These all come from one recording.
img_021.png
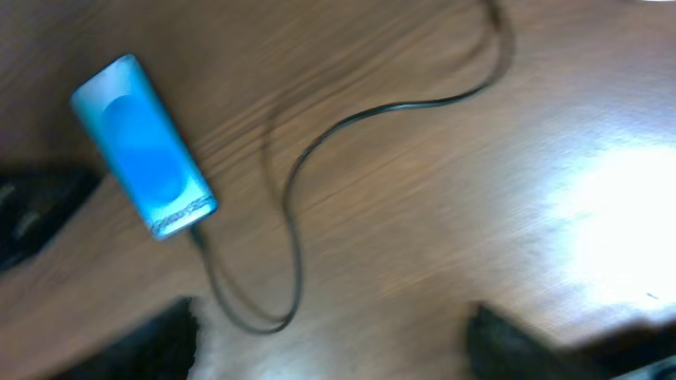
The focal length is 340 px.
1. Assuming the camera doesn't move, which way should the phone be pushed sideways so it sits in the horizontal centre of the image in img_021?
right
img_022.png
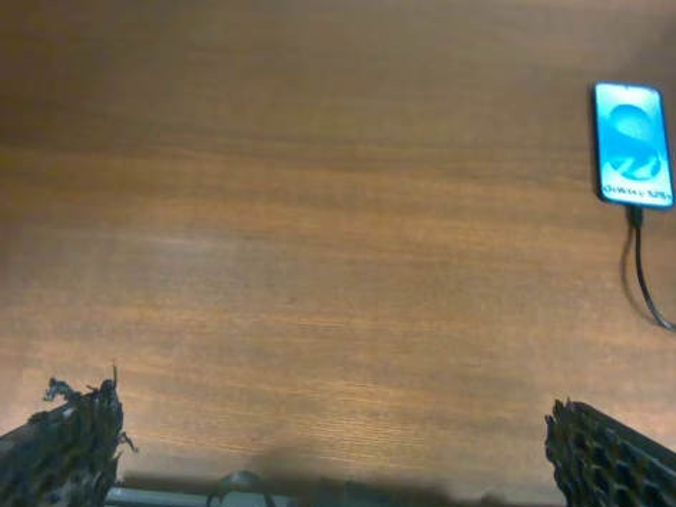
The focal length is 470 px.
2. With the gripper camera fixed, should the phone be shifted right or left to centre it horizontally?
left
